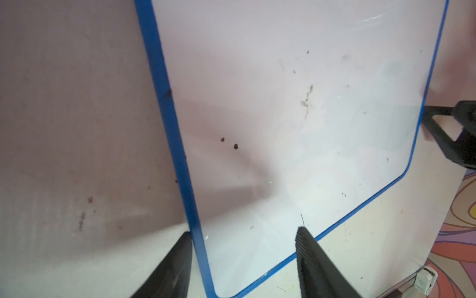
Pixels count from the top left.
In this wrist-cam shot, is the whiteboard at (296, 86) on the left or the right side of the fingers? Right.
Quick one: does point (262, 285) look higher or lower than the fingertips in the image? Point (262, 285) is lower in the image.
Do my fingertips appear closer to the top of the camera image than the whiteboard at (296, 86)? No.
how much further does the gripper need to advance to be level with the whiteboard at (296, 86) 54 millimeters more.
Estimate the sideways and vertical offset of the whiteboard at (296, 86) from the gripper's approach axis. Go 39 millimeters right and 72 millimeters up.
